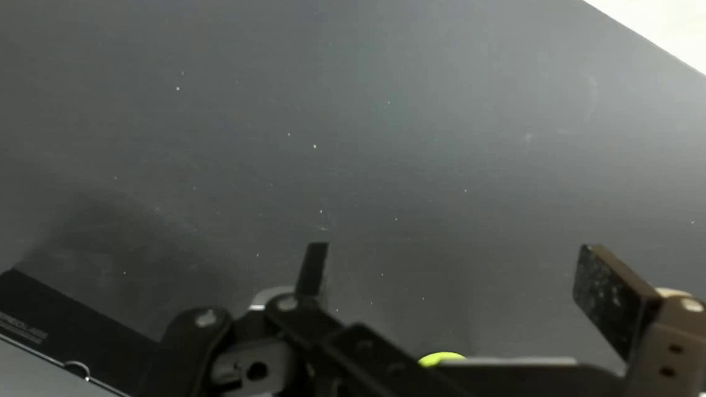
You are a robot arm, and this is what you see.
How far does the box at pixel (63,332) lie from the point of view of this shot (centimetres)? 38.7
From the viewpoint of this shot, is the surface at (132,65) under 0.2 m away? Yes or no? no
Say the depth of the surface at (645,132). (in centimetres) 41.7
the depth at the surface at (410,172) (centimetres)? 41.3
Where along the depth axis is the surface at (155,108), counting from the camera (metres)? 0.386
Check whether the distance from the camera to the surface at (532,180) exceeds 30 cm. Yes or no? yes
